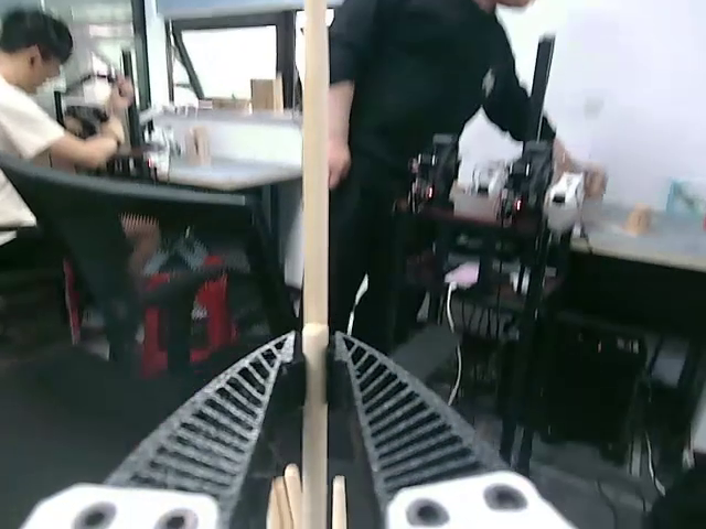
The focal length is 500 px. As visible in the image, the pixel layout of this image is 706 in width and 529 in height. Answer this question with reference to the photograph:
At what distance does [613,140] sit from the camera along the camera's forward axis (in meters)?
1.612

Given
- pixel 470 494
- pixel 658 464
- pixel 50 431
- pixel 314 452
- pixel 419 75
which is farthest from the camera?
pixel 658 464

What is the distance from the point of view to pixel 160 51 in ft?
7.745

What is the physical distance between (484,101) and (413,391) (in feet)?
3.981

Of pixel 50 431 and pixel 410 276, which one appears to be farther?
pixel 410 276

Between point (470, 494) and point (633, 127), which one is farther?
point (633, 127)

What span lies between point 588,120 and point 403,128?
2.815 ft

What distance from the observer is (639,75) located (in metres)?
1.529

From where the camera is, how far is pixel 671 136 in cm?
153.0

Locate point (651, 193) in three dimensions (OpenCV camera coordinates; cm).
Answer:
(91.1, -22.9, 159.4)

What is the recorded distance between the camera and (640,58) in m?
1.515

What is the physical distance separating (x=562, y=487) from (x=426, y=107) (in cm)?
108.8

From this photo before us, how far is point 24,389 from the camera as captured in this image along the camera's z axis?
21.30 inches

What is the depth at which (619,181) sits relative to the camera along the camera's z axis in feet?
5.362

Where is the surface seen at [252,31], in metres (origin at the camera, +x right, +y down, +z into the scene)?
(-0.491, -1.010, 2.159)

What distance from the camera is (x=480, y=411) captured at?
5.200 feet

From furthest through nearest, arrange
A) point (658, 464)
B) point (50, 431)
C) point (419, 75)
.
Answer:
1. point (658, 464)
2. point (419, 75)
3. point (50, 431)

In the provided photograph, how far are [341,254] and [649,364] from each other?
39.48 inches

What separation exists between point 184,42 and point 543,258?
80.45 inches

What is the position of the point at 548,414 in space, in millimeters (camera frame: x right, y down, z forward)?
(598, 491, 1632)

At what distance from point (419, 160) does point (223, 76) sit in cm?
151.2

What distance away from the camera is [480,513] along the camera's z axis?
7.2 centimetres

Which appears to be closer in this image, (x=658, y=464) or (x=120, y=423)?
(x=120, y=423)
